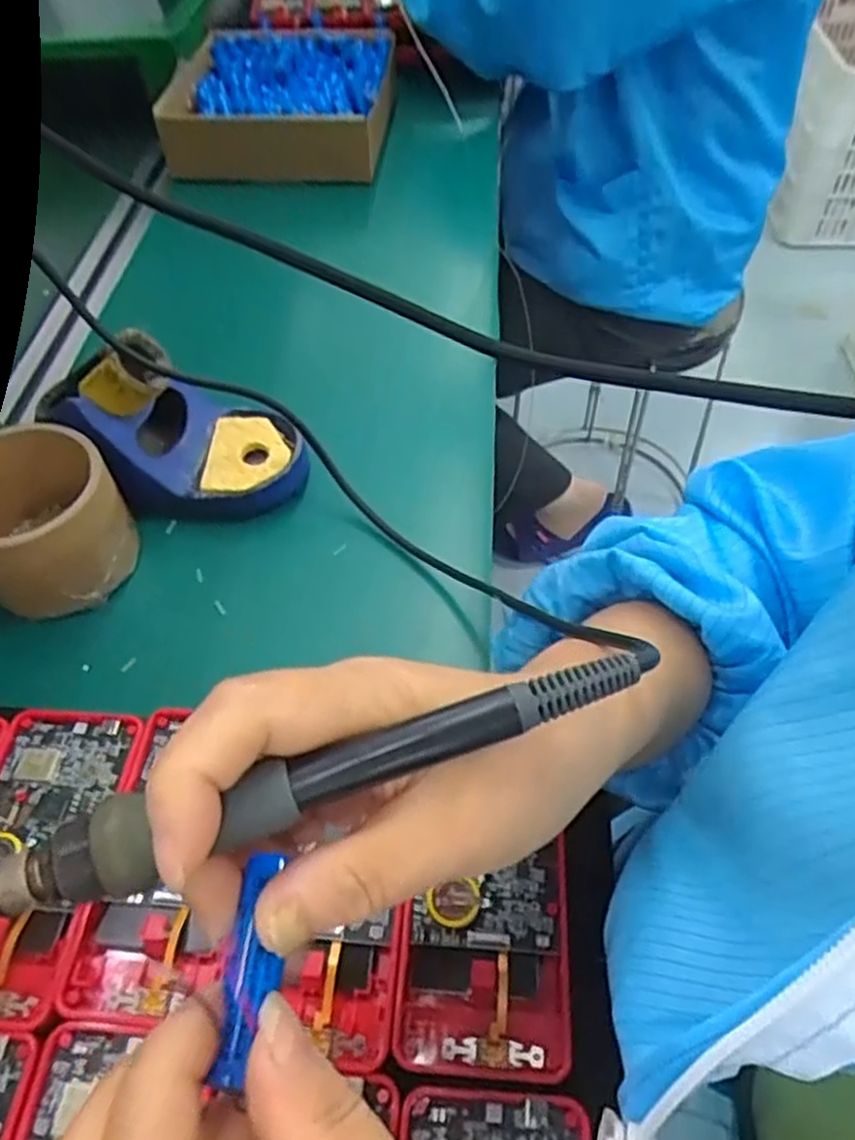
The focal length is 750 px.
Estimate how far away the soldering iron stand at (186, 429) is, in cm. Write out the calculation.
Opposite edges: (42, 397), (296, 498)
True size ≈ 15.6 cm
Size in pixels = √((296 - 42)² + (498 - 397)²) = 273 px
Depth = focal length × true size / size in pixels = 750 × 15.6 / 273 = 42.9 cm
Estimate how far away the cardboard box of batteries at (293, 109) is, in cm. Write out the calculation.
Opposite edges: (154, 104), (392, 107)
True size ≈ 23.2 cm
Size in pixels = √((392 - 154)² + (107 - 104)²) = 238 px
Depth = focal length × true size / size in pixels = 750 × 23.2 / 238 = 73.1 cm
